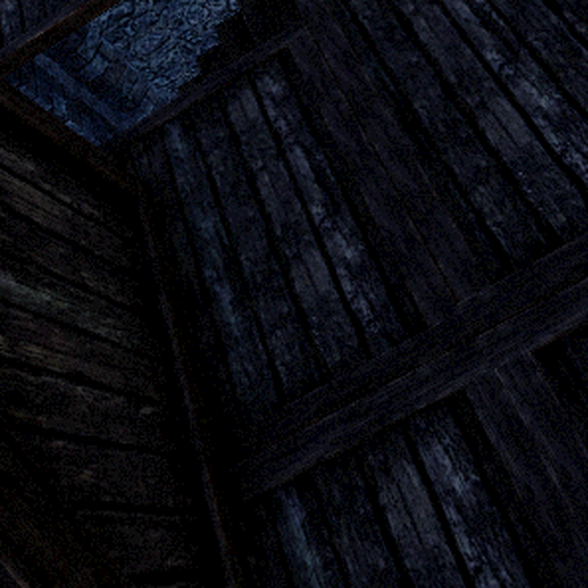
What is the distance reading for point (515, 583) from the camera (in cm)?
242

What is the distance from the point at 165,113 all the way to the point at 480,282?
2.36 metres

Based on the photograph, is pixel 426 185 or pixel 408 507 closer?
pixel 408 507

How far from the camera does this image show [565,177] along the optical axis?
2785mm

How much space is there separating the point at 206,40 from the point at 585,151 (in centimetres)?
1550

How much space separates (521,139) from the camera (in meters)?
2.94

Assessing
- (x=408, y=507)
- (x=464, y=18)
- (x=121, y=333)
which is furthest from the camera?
(x=464, y=18)

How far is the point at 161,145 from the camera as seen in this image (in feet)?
13.2

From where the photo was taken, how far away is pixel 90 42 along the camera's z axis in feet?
19.7

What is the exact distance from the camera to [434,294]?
2.87 meters

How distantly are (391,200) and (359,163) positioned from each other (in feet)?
1.01

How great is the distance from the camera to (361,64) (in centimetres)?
349

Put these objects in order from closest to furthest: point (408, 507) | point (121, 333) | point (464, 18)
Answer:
point (408, 507) < point (121, 333) < point (464, 18)

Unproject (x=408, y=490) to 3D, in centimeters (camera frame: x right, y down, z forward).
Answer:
(48, 77, 268)

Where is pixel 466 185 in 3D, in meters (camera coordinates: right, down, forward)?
(0.85, -0.54, 2.99)

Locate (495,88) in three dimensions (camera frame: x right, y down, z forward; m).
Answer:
(1.05, -1.07, 3.08)

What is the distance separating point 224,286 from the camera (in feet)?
11.3

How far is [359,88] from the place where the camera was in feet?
11.2

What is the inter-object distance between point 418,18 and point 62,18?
9.92 ft

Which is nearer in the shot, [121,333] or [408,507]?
[408,507]

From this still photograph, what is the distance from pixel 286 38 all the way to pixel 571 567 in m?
3.13

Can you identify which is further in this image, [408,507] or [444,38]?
[444,38]

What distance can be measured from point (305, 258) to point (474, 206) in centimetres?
89
